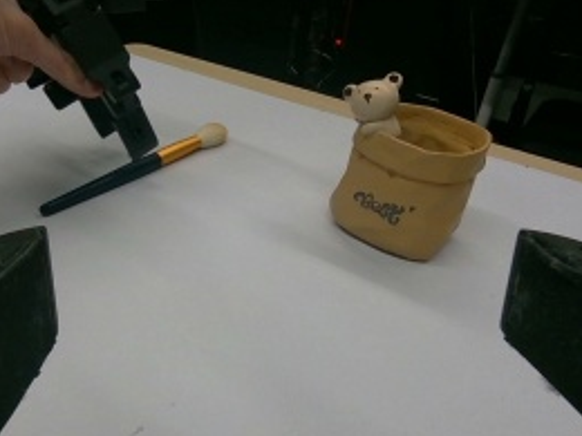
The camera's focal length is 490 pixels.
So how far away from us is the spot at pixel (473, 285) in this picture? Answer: 30.3 cm
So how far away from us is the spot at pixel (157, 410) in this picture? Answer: 20.6 cm
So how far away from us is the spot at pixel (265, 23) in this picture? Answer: 164.5 cm
